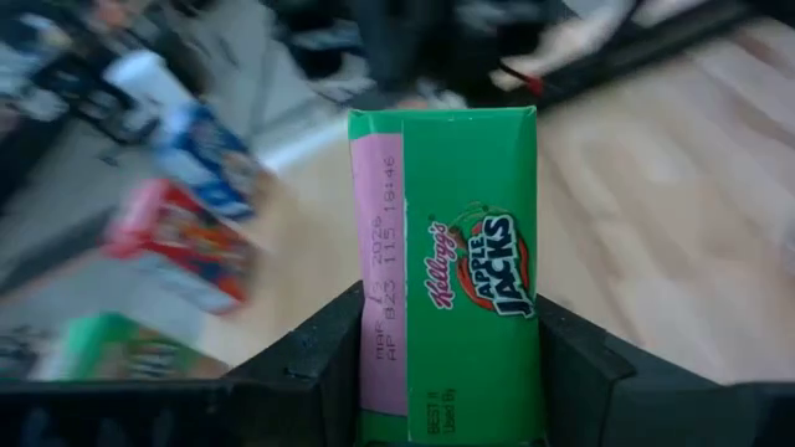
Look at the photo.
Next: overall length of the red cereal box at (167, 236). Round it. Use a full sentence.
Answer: The longest visible dimension of the red cereal box at (167, 236) is 12 centimetres.
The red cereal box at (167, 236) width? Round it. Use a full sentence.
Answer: The red cereal box at (167, 236) measures 8 centimetres across.
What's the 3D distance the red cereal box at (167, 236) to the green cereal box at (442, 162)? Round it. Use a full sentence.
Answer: The Euclidean distance from the red cereal box at (167, 236) to the green cereal box at (442, 162) measures 32 centimetres.
